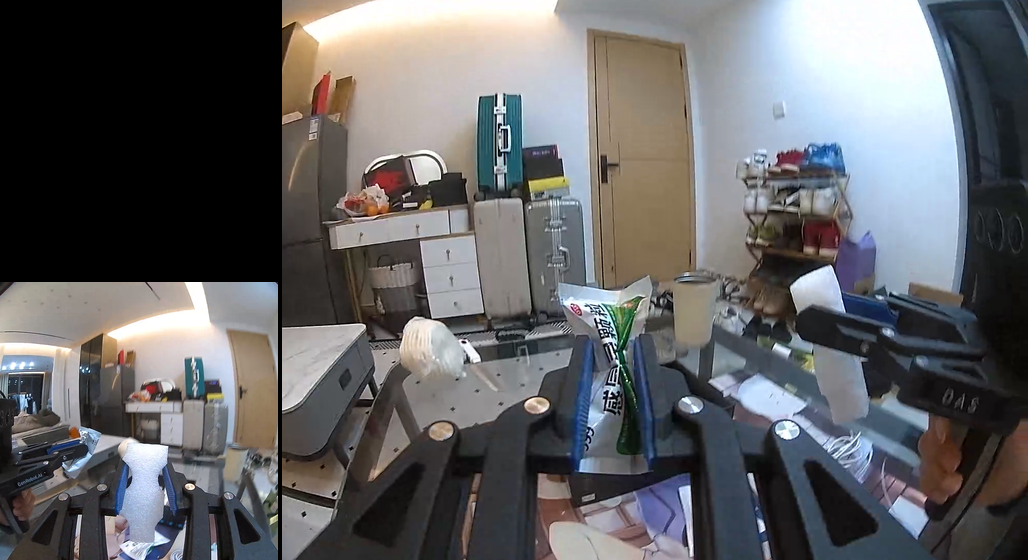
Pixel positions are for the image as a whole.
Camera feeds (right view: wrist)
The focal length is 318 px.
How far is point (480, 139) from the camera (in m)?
1.581
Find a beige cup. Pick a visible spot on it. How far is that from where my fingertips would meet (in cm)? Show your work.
Where the fingertips would meet: at (613, 344), depth ≈ 13.1 cm
Beige cup: at (694, 306), depth ≈ 52.6 cm
Forward = object depth - fingertip depth = 52.6 - 13.1 = 39.5 cm
Right of the fingertips ≈ 13.6 cm
Down from the fingertips ≈ 4.1 cm
Distance = √(forward² + right² + down²) = √(39.5² + 13.6² + 4.1²) = 42.0 cm
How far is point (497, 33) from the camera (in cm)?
179.3
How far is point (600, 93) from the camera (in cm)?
217.5
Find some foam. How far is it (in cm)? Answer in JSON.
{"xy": [835, 368], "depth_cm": 12.9}
